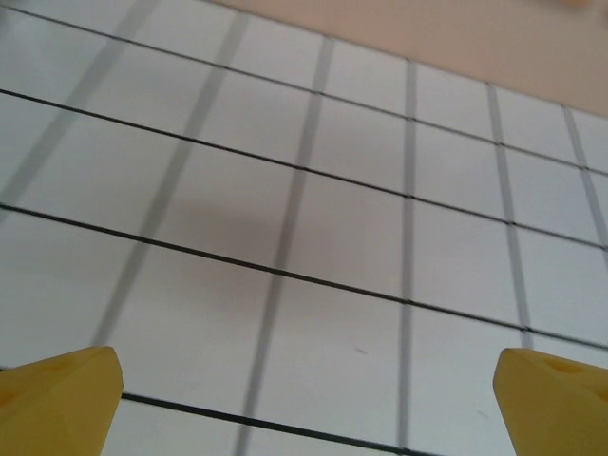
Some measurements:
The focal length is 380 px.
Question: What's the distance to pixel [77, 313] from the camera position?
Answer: About 23.7 cm.

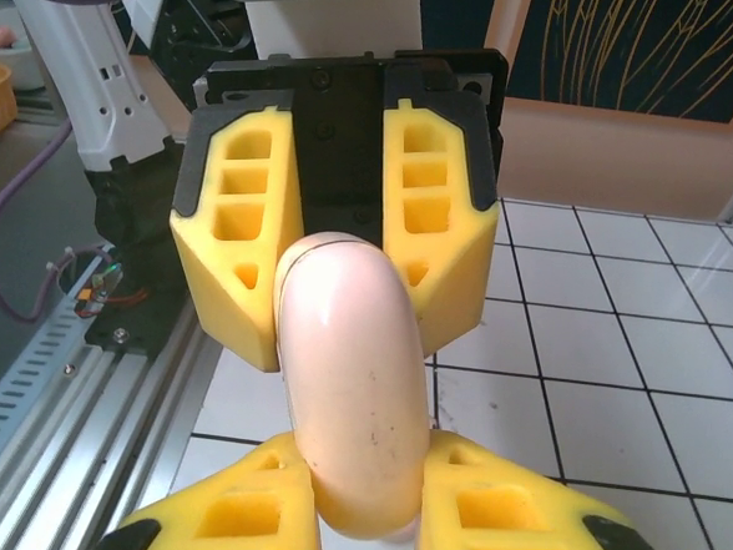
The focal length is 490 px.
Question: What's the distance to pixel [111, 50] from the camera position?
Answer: About 35.7 cm.

